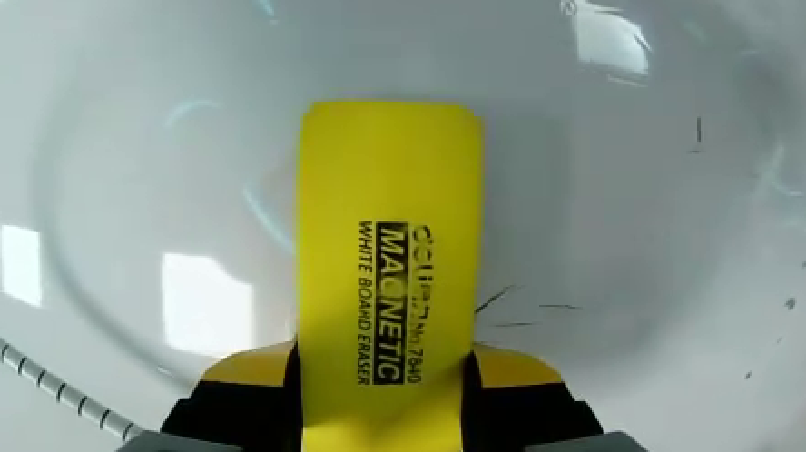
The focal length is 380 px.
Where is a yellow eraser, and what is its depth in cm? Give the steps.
Pixel: (391, 169)
Edge pixels: (299, 283), (475, 288)
Size in pixels = √((475 - 299)² + (288 - 283)²) = 176 px
Physical size ≈ 4.3 cm
Depth = focal length × physical size / size in pixels = 380 × 4.3 / 176 = 9.3 cm
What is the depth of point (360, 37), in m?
0.131
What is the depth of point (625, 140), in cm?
12.7
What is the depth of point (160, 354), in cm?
11.9
